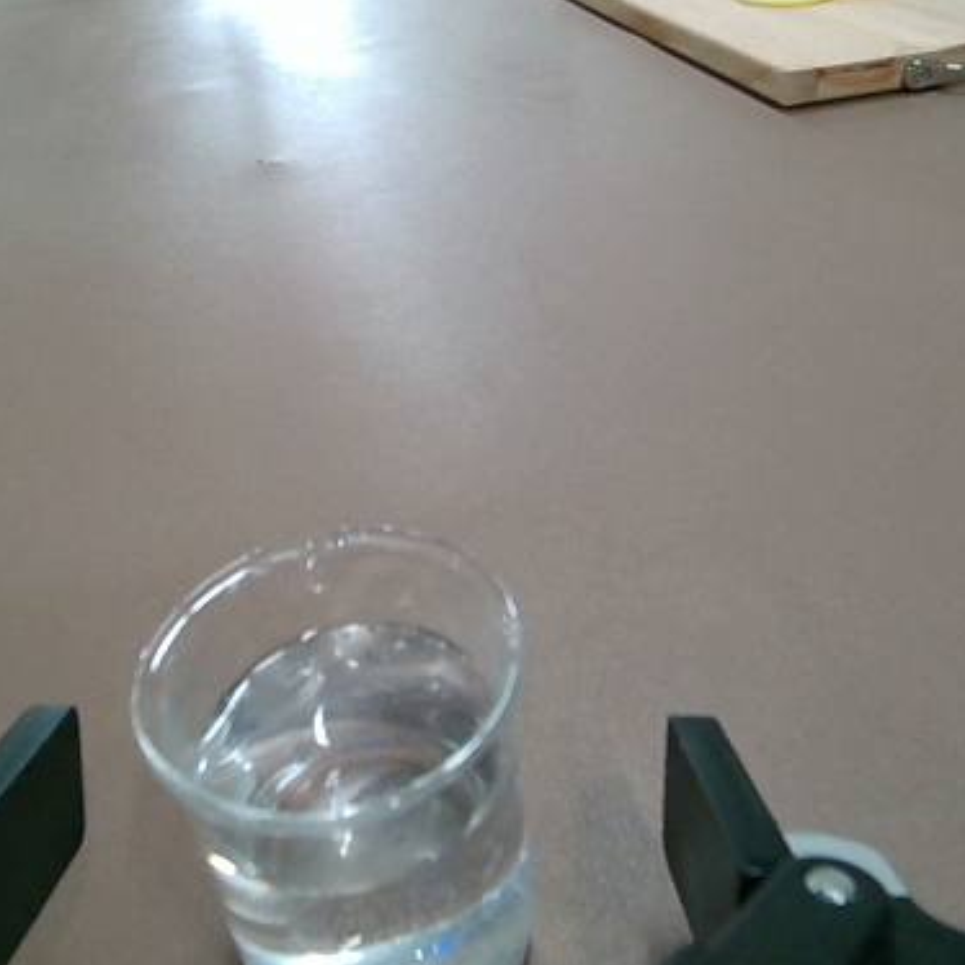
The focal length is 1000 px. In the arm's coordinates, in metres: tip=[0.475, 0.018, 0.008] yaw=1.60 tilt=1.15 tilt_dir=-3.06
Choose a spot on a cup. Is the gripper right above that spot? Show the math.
Cup: at (323, 700)
Where the gripper would land: (382, 734)
Error right in the image ≈ -0.007 m
Error up in the image ≈ -0.004 m
Image right, in the arm's axes = (cos(yaw), sin(yaw)) = (cos(1.60), sin(1.60)) = (-0.029, 1.000)
Image up, in the arm's axes = (-sin(yaw), cos(yaw)) = (-1.000, -0.029)
Move = error right · image right + error up · image up = -0.007 · (-0.029, 1.000) + (-0.004) · (-1.000, -0.029) = (0.004, -0.007) m
Goal = tip + move = (0.475, 0.018) + (0.004, -0.007) = (0.479, 0.011) m
Distance to move = √(0.004² + (-0.007)²) = 0.008 m
Lined up (within 0.02 m)? 0.008 < 0.02, so yes
